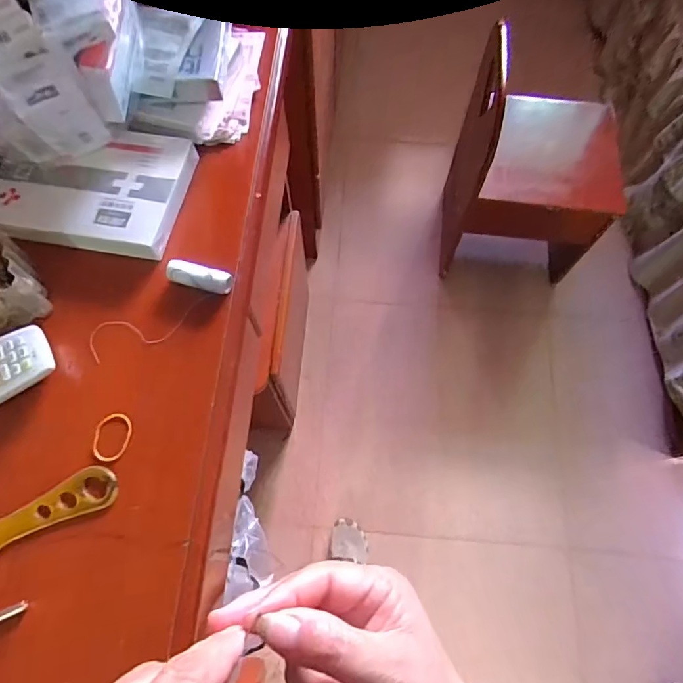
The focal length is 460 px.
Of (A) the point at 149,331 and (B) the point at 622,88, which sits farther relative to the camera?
(B) the point at 622,88

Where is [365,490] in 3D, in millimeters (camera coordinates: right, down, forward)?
(58, 362, 1118)

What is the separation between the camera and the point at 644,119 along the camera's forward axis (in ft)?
4.339

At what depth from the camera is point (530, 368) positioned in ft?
4.238

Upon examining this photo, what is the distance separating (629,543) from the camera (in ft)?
4.075

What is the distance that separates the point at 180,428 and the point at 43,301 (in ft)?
0.584

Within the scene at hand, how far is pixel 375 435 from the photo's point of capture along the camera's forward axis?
1159 millimetres

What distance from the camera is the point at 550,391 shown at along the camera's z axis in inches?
49.54

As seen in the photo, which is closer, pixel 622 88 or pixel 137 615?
pixel 137 615

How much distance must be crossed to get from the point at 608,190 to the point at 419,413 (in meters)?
0.691

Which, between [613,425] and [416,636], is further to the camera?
[613,425]

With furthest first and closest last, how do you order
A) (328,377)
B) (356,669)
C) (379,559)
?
(328,377) > (379,559) > (356,669)

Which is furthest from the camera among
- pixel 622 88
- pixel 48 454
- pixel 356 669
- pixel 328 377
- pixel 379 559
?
pixel 622 88

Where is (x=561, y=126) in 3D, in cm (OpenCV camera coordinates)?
(56.1, -54.7, 117.5)

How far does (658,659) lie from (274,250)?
57.60 inches

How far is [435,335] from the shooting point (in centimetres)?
134.5

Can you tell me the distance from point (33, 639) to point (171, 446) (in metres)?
0.153

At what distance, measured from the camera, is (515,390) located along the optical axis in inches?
51.53

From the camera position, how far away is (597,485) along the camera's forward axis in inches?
49.71

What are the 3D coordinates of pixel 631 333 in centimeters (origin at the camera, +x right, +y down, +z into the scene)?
(77.9, -2.0, 124.1)

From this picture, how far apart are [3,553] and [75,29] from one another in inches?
15.63

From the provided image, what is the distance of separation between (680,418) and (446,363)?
59.2 cm

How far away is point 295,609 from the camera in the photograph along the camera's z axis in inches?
7.70
